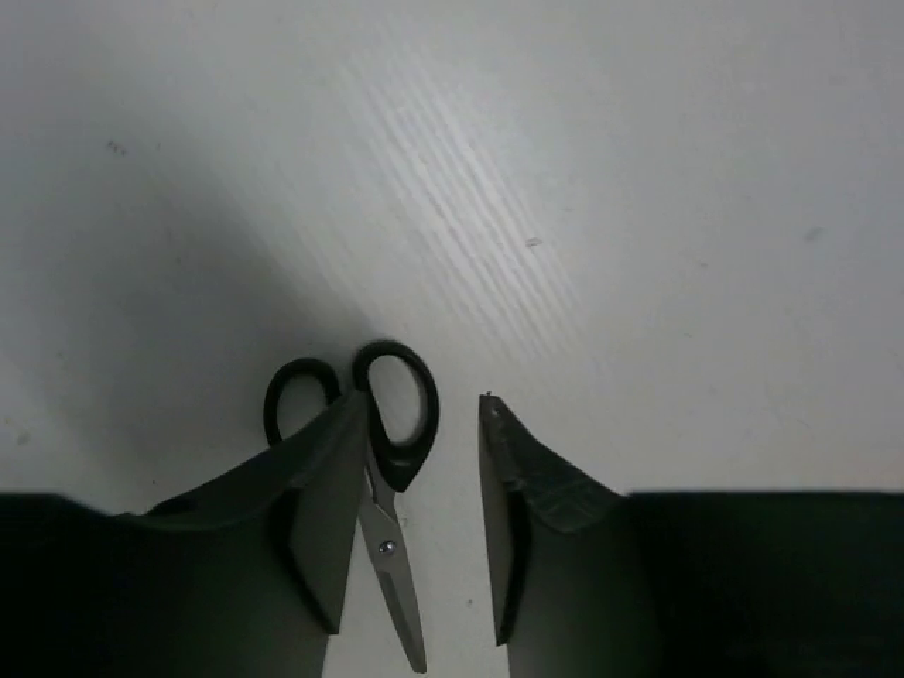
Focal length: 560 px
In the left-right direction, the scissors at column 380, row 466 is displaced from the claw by 0.02 meters left.
